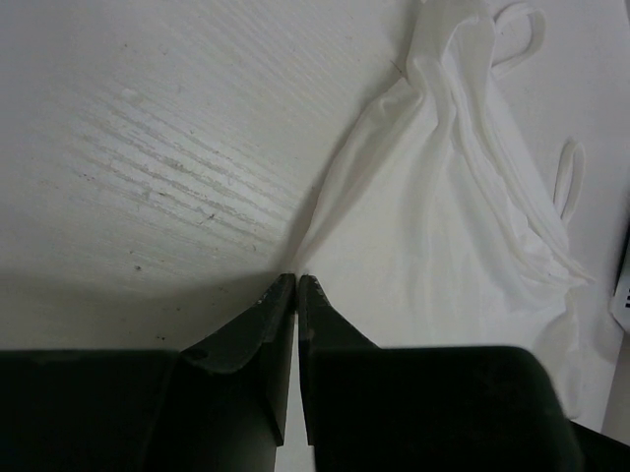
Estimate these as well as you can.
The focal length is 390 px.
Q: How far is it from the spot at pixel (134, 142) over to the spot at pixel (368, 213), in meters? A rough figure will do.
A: around 0.10 m
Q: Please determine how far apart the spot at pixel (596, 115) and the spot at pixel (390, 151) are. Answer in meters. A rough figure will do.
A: around 0.33 m
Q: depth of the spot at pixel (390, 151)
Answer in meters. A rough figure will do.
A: around 0.17 m
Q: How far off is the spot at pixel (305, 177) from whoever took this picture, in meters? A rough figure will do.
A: around 0.15 m
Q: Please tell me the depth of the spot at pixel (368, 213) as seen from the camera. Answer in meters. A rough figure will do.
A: around 0.17 m
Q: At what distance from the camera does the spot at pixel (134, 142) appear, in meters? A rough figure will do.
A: around 0.11 m
